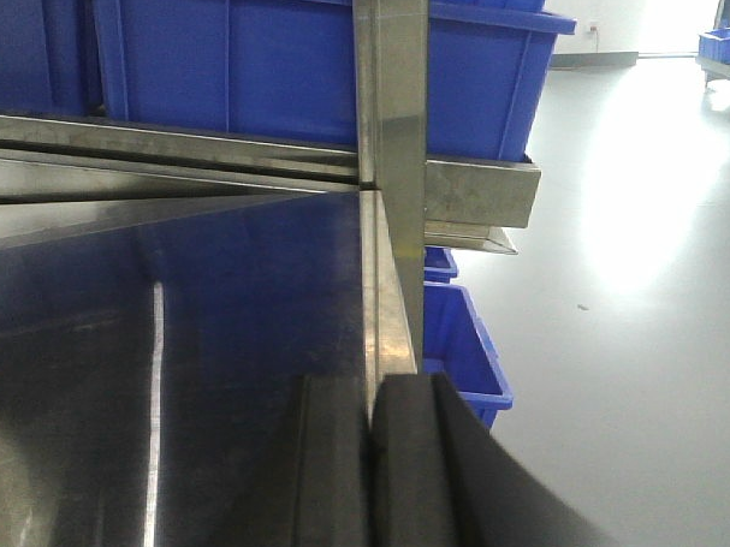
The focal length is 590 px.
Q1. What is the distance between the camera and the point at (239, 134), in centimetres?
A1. 62.3

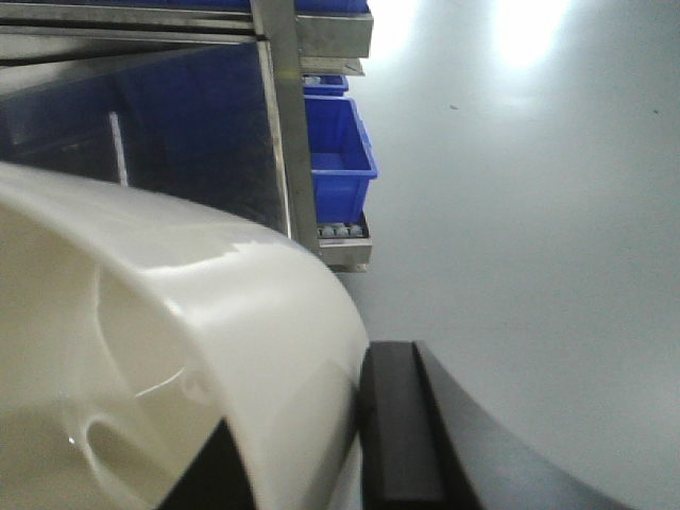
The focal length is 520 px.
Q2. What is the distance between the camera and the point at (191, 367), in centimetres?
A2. 16.7

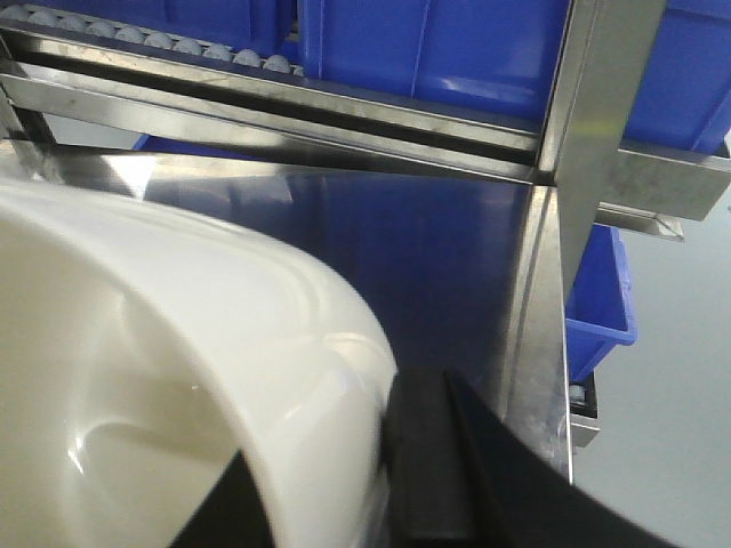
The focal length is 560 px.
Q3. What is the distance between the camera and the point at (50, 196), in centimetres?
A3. 9.7

